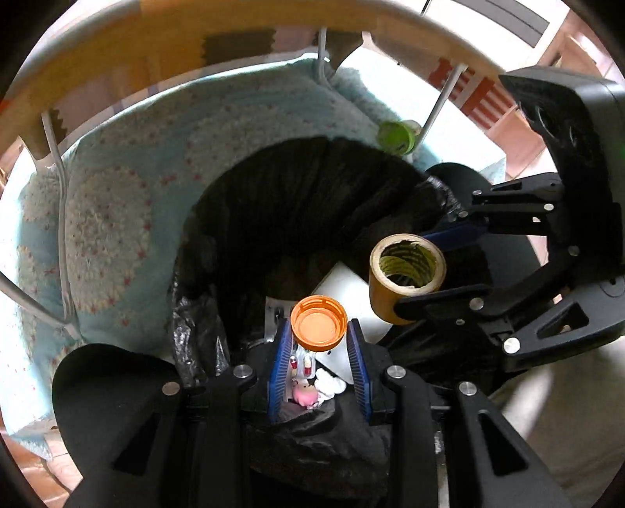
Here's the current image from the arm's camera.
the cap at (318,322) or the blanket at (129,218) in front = The cap.
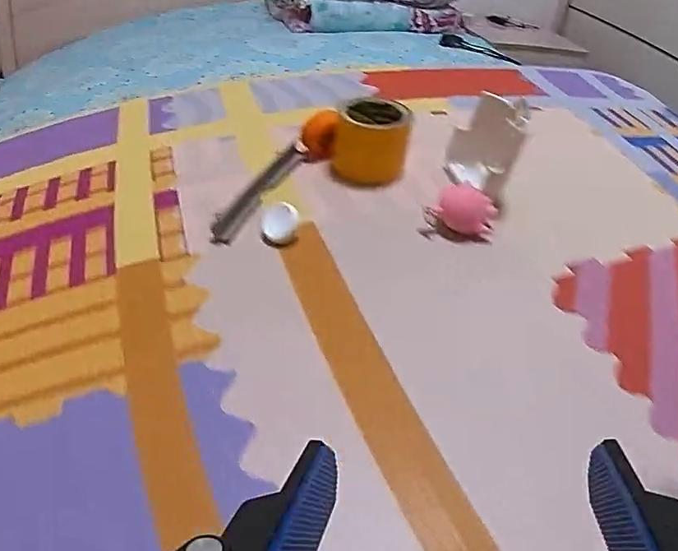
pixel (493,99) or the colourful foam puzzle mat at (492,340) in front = The colourful foam puzzle mat at (492,340).
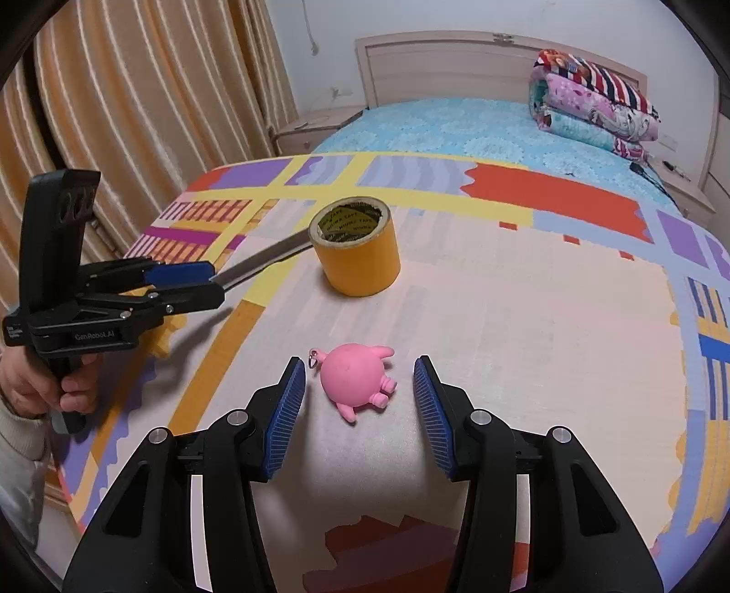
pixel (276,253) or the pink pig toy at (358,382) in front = The pink pig toy at (358,382).
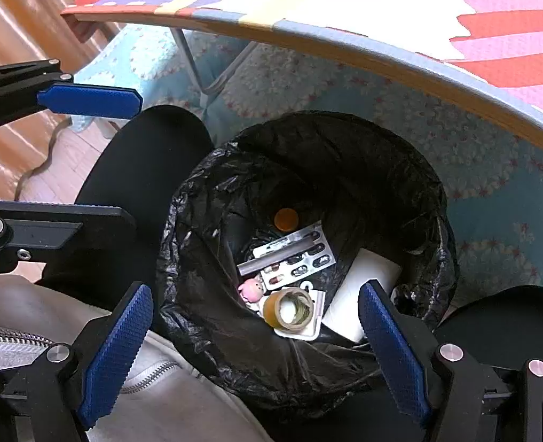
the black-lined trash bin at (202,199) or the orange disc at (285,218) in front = The black-lined trash bin.
